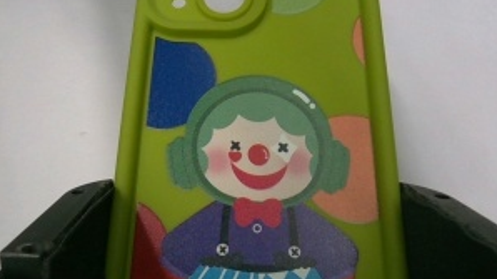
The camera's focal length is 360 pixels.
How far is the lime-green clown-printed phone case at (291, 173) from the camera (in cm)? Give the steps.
True size ≈ 6.8 cm
Edges: (117, 173), (396, 173)
Apparent size = 396 − 117 = 279 px
Depth = focal length × true size ÷ apparent size = 360 × 6.8 ÷ 279 = 8.8 cm
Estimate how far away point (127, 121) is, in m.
0.092
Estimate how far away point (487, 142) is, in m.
0.170
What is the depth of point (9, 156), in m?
0.170
